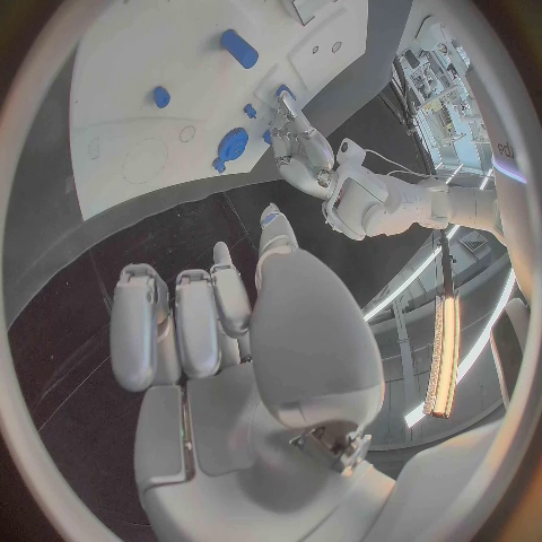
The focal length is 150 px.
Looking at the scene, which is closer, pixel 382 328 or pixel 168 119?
pixel 168 119

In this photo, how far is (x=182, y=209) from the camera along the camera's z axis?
2.247 feet

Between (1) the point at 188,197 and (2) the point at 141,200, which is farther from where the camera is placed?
(1) the point at 188,197

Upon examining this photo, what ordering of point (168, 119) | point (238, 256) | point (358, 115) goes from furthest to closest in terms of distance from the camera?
point (238, 256), point (358, 115), point (168, 119)

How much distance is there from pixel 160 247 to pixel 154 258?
0.051 metres

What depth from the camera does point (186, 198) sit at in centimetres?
29.0

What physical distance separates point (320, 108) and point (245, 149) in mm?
238

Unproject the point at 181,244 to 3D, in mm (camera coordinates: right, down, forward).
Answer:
(-427, -106, 689)

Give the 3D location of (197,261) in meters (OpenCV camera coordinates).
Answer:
(-0.362, -0.040, 0.747)

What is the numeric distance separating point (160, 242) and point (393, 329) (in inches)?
127.50

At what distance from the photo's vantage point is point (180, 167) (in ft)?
0.652

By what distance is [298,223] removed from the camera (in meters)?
0.957

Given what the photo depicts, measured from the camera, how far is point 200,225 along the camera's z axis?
2.501 feet

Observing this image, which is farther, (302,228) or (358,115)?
(302,228)

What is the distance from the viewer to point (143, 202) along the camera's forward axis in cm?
19.4

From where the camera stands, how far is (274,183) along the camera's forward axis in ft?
2.847

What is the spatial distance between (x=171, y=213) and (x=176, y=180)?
541 mm

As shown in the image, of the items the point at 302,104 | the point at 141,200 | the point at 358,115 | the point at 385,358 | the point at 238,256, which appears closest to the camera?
the point at 141,200

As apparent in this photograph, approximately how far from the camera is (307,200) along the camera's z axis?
2.927 feet

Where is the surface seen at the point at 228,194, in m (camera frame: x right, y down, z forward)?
(-0.235, -0.382, 0.891)

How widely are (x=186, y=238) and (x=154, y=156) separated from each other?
2.053 ft

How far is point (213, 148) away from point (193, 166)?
43 millimetres

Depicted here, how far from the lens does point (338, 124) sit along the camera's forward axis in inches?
19.31
